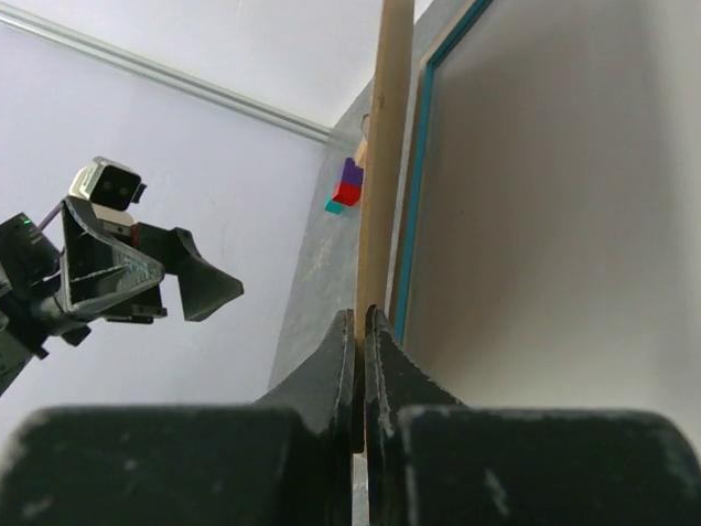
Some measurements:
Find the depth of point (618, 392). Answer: 20.7cm
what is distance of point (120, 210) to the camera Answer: 47.9cm
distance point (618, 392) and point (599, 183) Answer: 11.1cm
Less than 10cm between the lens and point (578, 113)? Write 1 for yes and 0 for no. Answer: 0
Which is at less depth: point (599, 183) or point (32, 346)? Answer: point (599, 183)
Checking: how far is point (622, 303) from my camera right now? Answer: 21.8cm
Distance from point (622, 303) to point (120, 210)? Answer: 44.7cm
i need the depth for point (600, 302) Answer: 23.0cm
